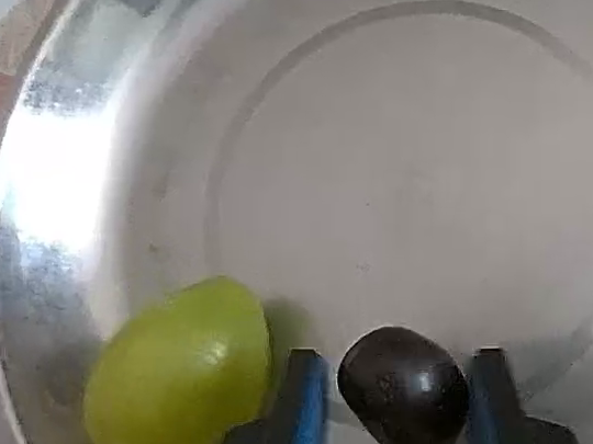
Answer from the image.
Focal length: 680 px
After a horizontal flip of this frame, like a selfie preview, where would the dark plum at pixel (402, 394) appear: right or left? Left
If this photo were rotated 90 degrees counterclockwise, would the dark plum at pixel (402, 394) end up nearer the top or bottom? Top
